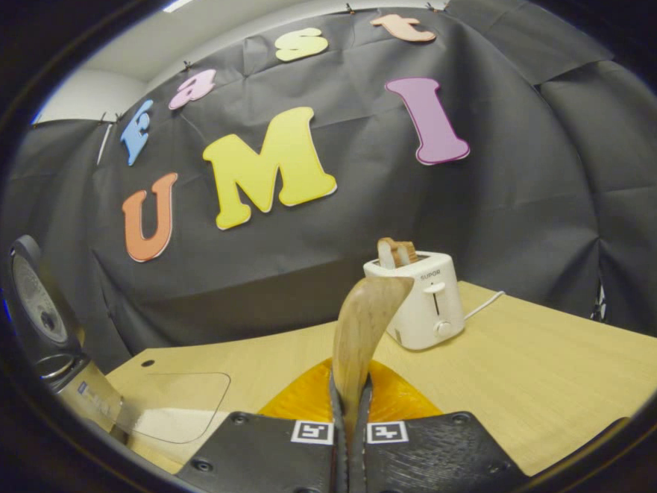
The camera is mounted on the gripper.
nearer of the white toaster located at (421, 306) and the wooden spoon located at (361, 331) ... the wooden spoon
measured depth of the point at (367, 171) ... 54.5 cm
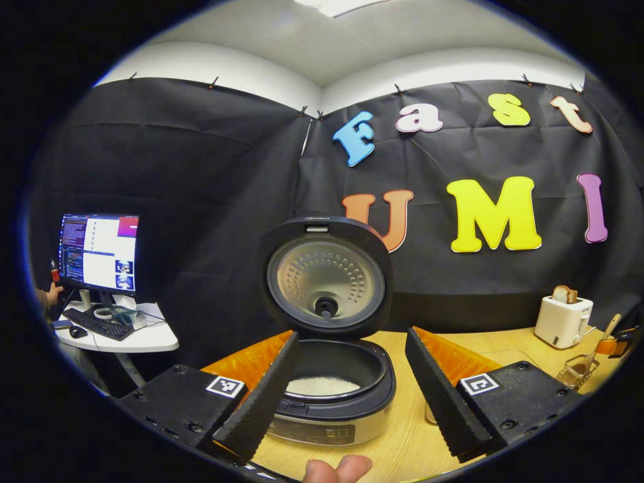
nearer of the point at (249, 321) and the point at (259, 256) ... the point at (259, 256)
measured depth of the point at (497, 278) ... 49.3 cm
